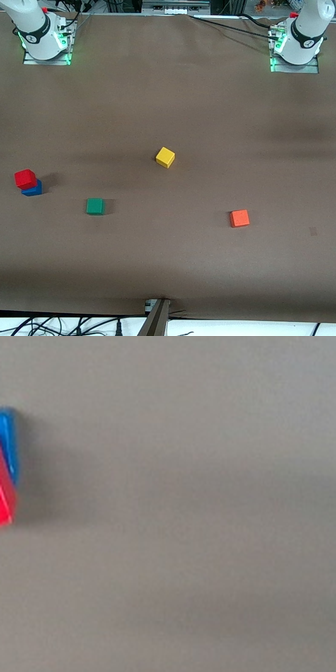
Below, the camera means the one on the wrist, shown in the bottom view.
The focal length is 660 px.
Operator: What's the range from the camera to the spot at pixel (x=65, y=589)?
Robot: 0.501 m
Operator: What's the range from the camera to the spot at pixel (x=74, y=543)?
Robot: 0.493 m
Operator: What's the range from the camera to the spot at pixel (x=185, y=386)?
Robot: 0.478 m
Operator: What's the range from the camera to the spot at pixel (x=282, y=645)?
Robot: 0.542 m
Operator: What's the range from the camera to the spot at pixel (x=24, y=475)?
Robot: 0.475 m
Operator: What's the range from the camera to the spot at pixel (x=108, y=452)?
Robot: 0.481 m
